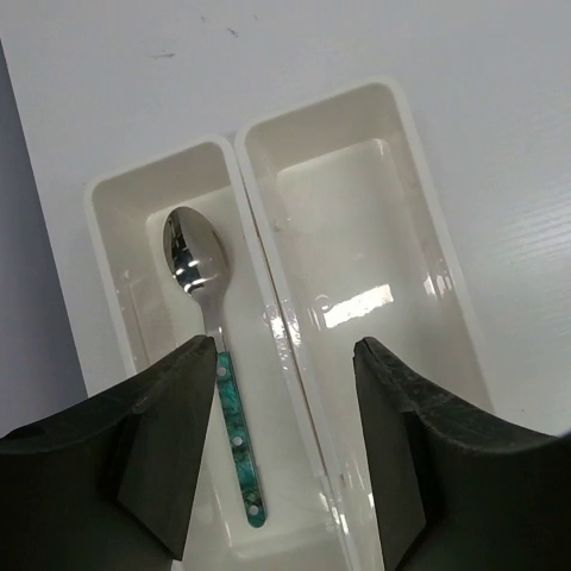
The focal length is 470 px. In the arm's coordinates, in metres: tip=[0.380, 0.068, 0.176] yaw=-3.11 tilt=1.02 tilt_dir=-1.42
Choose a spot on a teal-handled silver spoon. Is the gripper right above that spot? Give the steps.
Teal-handled silver spoon: pixel (194, 252)
Going straight down, the gripper lands at: (340, 345)
Error right in the image ≈ -0.088 m
Error up in the image ≈ 0.059 m
Image right, in the arm's axes = (cos(yaw), sin(yaw)) = (cos(-3.11), sin(-3.11)) = (-1.000, -0.032)
Image up, in the arm's axes = (-sin(yaw), cos(yaw)) = (0.032, -1.000)
Move = error right × image right + error up × image up = -0.088 × (-1.000, -0.032) + 0.059 × (0.032, -1.000) = (0.090, -0.056) m
Target = tip + move = (0.380, 0.068) + (0.090, -0.056) = (0.470, 0.012) m
Length of the move = √(0.090² + (-0.056)²) = 0.106 m
Lined up (within 0.02 m)? 0.106 ≥ 0.02, so no
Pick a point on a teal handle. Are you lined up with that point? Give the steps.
Teal handle: pixel (239, 439)
Going straight down, the gripper lands at: (340, 345)
Error right in the image ≈ -0.065 m
Error up in the image ≈ -0.060 m
Image right, in the arm's axes = (cos(yaw), sin(yaw)) = (cos(-3.11), sin(-3.11)) = (-1.000, -0.032)
Image up, in the arm's axes = (-sin(yaw), cos(yaw)) = (0.032, -1.000)
Move = error right × image right + error up × image up = -0.065 × (-1.000, -0.032) + (-0.060) × (0.032, -1.000) = (0.063, 0.062) m
Target = tip + move = (0.380, 0.068) + (0.063, 0.062) = (0.443, 0.130) m
Length of the move = √(0.063² + 0.062²) = 0.088 m
Lined up (within 0.02 m)? 0.088 ≥ 0.02, so no
